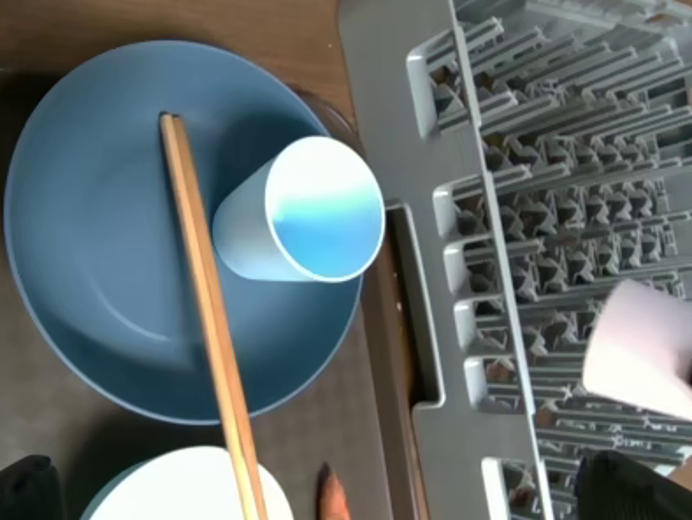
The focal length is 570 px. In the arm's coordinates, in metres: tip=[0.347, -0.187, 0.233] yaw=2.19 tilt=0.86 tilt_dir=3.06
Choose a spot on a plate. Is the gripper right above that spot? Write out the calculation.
Plate: pixel (92, 229)
Where the gripper would land: (26, 407)
Offset right in the image ≈ 0.024 m
Offset up in the image ≈ 0.094 m
Image right, in the arm's axes = (cos(yaw), sin(yaw)) = (cos(2.19), sin(2.19)) = (-0.580, 0.814)
Image up, in the arm's axes = (-sin(yaw), cos(yaw)) = (-0.814, -0.580)
Move = offset right × image right + offset up × image up = 0.024 × (-0.580, 0.814) + 0.094 × (-0.814, -0.580) = (-0.090, -0.035) m
Goal = tip + move = (0.347, -0.187) + (-0.090, -0.035) = (0.257, -0.222) m
Distance to move = √((-0.090)² + (-0.035)²) = 0.097 m
Lined up (within 0.02 m)? 0.097 ≥ 0.02, so no
